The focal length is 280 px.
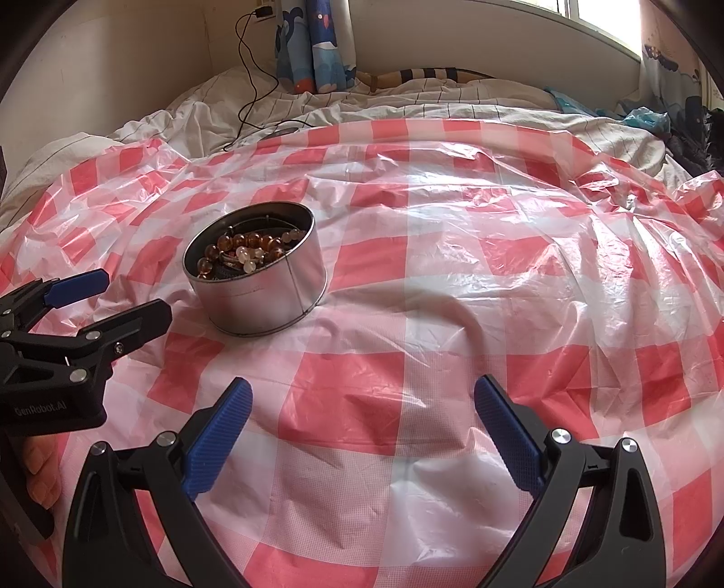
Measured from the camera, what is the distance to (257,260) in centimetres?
17.1

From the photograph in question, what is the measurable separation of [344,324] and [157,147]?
0.59m

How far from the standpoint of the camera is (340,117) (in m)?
0.55

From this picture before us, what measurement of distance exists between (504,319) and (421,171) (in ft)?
0.77

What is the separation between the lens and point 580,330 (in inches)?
4.97

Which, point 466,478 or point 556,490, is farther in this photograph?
point 466,478

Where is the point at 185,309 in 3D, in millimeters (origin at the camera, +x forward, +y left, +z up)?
(188, 141, -5)

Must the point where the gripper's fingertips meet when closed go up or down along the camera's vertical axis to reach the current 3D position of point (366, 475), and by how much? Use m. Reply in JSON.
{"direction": "down", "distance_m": 0.041}

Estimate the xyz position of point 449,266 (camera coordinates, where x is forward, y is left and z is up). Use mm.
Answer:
(178, -57, 25)

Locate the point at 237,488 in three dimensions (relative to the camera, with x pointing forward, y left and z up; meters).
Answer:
(0.104, 0.062, -0.091)

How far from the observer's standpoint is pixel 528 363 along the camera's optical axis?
127 mm

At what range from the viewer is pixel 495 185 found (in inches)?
11.03

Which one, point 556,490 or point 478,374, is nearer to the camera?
point 556,490

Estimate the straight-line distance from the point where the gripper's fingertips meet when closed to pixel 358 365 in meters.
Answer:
0.01

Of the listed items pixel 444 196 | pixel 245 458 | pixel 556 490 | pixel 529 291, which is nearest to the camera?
pixel 556 490

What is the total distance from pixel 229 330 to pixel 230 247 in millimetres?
61

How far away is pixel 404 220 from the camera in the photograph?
0.759ft

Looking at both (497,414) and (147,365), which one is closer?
(497,414)

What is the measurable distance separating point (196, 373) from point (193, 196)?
11.26 inches

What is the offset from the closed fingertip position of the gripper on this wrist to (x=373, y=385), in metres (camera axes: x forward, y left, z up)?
(0.003, -0.004, -0.004)

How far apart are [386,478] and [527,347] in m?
0.10

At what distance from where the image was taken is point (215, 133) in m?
0.55

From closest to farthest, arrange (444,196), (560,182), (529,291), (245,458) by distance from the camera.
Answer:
(245,458) < (529,291) < (444,196) < (560,182)

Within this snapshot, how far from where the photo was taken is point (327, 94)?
0.60 meters

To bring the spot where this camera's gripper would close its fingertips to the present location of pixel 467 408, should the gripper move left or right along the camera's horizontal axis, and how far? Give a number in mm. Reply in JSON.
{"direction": "right", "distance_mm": 50}

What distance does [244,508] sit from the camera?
3.83 inches

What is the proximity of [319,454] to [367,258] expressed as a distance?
0.14 meters
